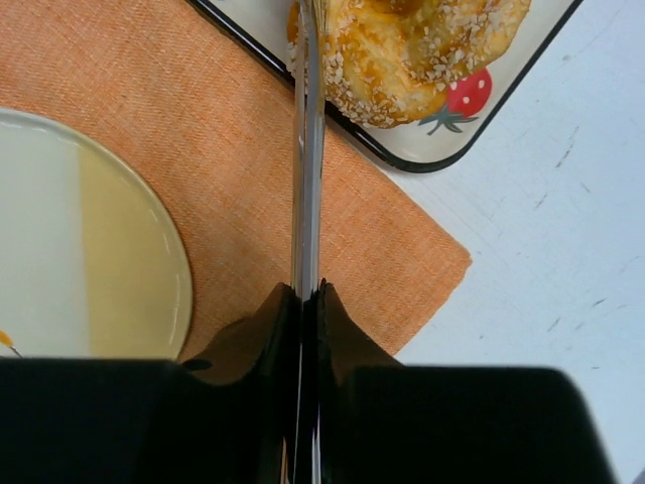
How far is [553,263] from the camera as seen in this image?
0.311 meters

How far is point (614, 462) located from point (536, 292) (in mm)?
204

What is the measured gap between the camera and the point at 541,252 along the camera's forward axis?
1.008 feet

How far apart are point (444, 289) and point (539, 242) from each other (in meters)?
0.105

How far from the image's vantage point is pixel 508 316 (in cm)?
31.3

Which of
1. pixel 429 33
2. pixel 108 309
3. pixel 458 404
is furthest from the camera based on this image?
pixel 108 309

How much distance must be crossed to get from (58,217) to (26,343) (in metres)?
0.081

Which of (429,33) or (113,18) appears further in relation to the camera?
(113,18)

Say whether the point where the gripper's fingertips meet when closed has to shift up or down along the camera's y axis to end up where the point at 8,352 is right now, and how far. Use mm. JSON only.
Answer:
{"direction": "down", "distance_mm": 47}

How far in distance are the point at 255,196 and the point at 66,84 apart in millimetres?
120

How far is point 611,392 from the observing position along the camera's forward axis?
0.350 metres

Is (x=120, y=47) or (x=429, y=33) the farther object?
(x=120, y=47)

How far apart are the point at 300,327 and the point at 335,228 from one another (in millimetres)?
131

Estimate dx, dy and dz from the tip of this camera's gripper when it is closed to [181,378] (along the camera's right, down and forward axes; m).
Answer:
(-0.008, -0.003, -0.109)

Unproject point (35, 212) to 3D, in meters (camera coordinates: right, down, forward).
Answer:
(-0.165, -0.021, 0.224)

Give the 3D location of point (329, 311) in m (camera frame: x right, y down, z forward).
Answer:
(0.002, 0.018, 0.113)

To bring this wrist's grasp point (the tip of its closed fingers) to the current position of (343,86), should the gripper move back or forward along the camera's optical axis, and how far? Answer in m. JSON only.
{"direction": "forward", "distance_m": 0.031}

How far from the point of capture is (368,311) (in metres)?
0.267

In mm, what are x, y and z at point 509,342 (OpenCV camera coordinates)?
(151, 76, 318)

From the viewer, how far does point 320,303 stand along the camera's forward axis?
122 mm

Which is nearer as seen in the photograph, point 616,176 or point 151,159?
point 151,159

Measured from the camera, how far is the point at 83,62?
0.708 ft

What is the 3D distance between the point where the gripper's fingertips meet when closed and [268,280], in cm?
11.6

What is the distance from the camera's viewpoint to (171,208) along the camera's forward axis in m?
0.241

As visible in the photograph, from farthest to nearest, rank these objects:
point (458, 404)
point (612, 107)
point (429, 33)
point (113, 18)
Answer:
point (612, 107) > point (113, 18) > point (429, 33) > point (458, 404)

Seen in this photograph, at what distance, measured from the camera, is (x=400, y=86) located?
18.0 cm

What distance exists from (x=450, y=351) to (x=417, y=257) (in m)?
0.100
